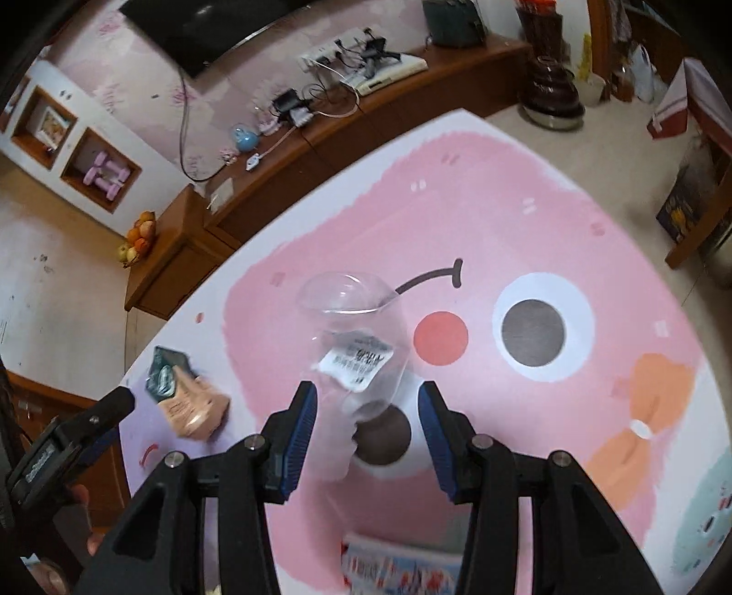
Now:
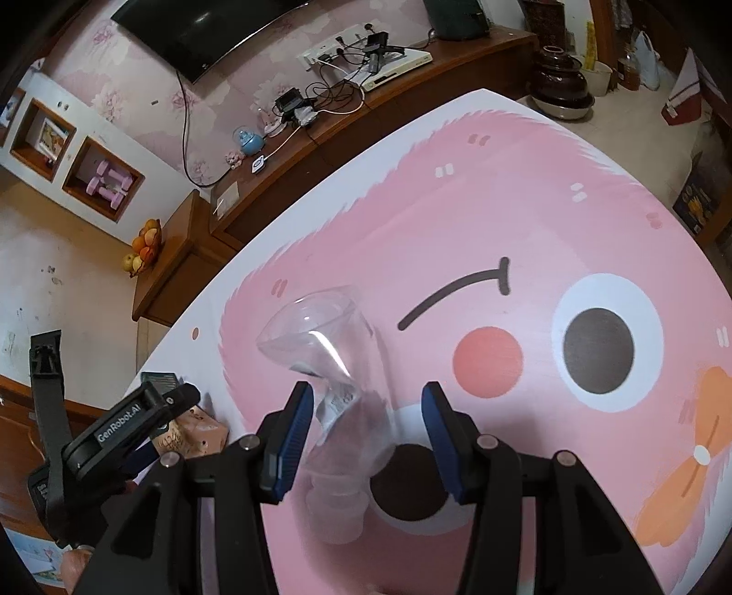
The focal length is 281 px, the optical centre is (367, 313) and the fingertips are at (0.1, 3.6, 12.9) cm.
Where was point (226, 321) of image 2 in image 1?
[229, 306]
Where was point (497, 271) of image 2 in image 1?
[452, 269]
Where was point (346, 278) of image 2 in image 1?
[333, 272]
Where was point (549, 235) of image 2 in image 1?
[498, 241]
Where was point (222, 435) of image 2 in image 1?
[225, 401]
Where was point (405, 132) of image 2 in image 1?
[389, 148]
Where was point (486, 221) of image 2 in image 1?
[447, 229]
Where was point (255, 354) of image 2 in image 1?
[257, 333]
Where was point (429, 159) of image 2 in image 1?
[408, 173]
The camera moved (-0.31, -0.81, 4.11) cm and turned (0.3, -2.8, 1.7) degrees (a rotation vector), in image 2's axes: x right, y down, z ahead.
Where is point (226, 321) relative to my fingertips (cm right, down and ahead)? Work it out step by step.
In image 1: (229, 306)
Lens distortion: small
Corrected for the turn = (229, 306) rotated by (-0.3, 2.8, -1.7) degrees = (246, 311)
Parallax in x = 246 - 226 = 20 px
Pixels from centre = 246 - 367 = -121 px
Depth = (focal length * move right - pixels from centre * move ahead) / parallax = (281 * (-0.31) - (-121) * 4.11) / 20 = (-87.11 - (-497.31)) / 20 = 410.2 / 20 = 20.5 cm
Right of the camera: about -11.4 cm
Down from the camera: about 0.6 cm
Offset = (right, down, depth) - fingertips = (-11.4, 0.6, 20.5) - (0.1, 3.6, 12.9) = (-11.5, -3.0, 7.6) cm
Between the fingers? no
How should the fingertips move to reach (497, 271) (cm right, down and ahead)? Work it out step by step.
In image 1: (452, 269)
Lens distortion: too large to triangulate
Estimated depth: about 13.0 cm
Right of the camera: about 6.5 cm
Down from the camera: about -2.2 cm
Offset = (right, down, depth) - fingertips = (6.5, -2.2, 13.0) - (0.1, 3.6, 12.9) = (6.4, -5.8, 0.1) cm
Between the fingers? no
